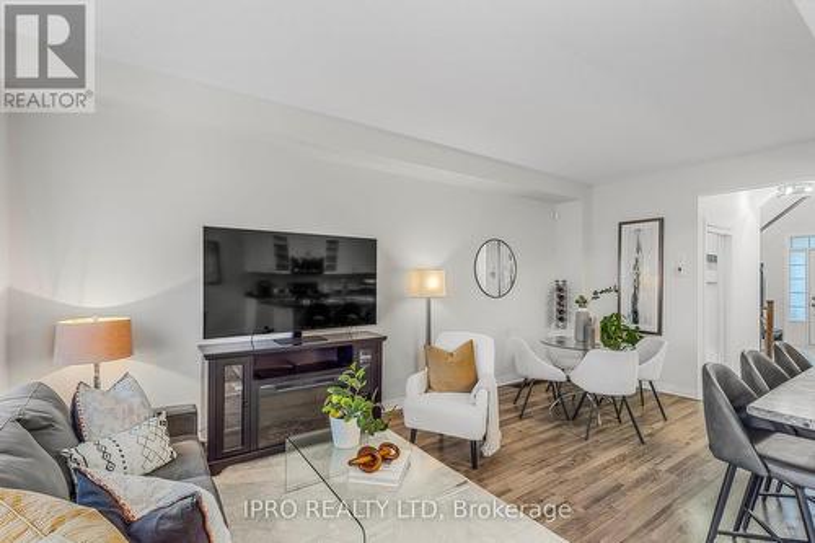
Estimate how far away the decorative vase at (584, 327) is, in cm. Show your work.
Endpoints: (583, 308), (582, 343)
Physical size ≈ 34.9 cm
Size in the image = √((583 - 582)² + (343 - 308)²) = 35 px
Focal length ≈ 400 px
Distance from the camera = focal length × physical size / size in the image = 400 × 34.9 / 35 = 398.9 cm
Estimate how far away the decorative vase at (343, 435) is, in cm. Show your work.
Endpoints: (330, 432), (360, 432)
Physical size ≈ 16.2 cm
Size in the image = 360 - 330 = 30 px
Distance from the camera = focal length × physical size / size in the image = 400 × 16.2 / 30 = 216.0 cm
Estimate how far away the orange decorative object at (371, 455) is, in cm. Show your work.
Endpoints: (348, 462), (400, 453)
Physical size ≈ 26.4 cm
Size in the image = √((400 - 348)² + (462 - 453)²) = 53 px
Distance from the camera = focal length × physical size / size in the image = 400 × 26.4 / 53 = 199.2 cm
